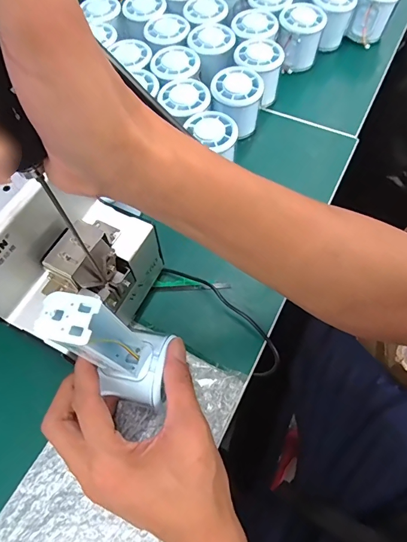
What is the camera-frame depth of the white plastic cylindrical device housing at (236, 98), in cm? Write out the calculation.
Opposite edges: (238, 66), (239, 139)
Actual size parallel to the image plane ≈ 8.5 cm
Size in pixels = sqrt((239 - 238)^2 + (139 - 66)^2) = 73 px
Focal length ≈ 380 px
Depth = focal length * actual size / size in pixels = 380 * 8.5 / 73 = 44.2 cm
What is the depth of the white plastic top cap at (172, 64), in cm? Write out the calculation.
Opposite edges: (150, 64), (200, 64)
Actual size parallel to the image plane ≈ 5.8 cm
Size in pixels = 200 - 150 = 50 px
Depth = focal length * actual size / size in pixels = 380 * 5.8 / 50 = 44.1 cm
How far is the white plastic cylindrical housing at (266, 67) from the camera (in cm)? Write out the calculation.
Opposite edges: (262, 39), (262, 108)
Actual size parallel to the image plane ≈ 8.3 cm
Size in pixels = 108 - 39 = 69 px
Depth = focal length * actual size / size in pixels = 380 * 8.3 / 69 = 45.7 cm
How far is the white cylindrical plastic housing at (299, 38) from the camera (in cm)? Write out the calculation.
Opposite edges: (309, 3), (286, 72)
Actual size parallel to the image plane ≈ 9.5 cm
Size in pixels = sqrt((309 - 286)^2 + (72 - 3)^2) = 73 px
Depth = focal length * actual size / size in pixels = 380 * 9.5 / 73 = 49.5 cm
